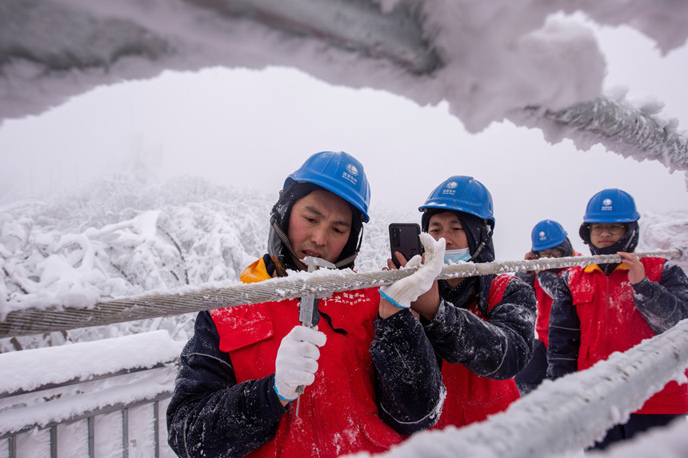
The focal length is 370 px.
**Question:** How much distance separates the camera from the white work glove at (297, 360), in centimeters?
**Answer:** 90.7 cm

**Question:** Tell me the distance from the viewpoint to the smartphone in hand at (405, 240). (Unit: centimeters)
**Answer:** 118.6 cm

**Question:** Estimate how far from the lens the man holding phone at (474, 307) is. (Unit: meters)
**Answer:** 1.307 m

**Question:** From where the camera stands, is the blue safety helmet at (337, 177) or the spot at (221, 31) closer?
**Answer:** the spot at (221, 31)

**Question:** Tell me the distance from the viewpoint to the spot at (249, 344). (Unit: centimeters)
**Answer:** 103.8 cm

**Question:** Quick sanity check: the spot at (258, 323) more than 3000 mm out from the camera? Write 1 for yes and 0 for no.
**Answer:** 0

